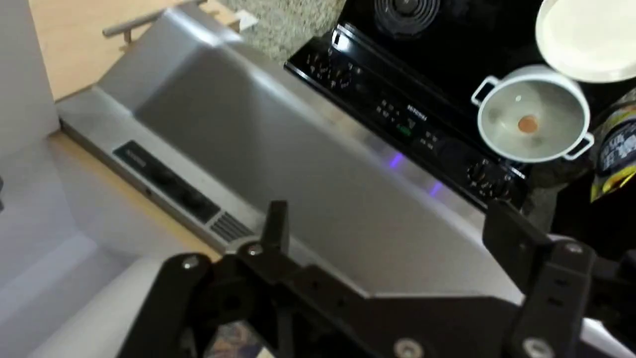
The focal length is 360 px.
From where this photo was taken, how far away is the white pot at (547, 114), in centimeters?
about 95.3 cm

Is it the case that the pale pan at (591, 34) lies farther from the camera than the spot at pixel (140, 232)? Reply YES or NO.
YES

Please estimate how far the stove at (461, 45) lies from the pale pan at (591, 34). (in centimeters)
about 30.1 cm

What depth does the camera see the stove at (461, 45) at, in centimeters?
about 105.1 cm

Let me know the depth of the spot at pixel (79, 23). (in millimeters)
about 520 mm

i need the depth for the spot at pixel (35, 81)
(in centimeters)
about 36.2 cm

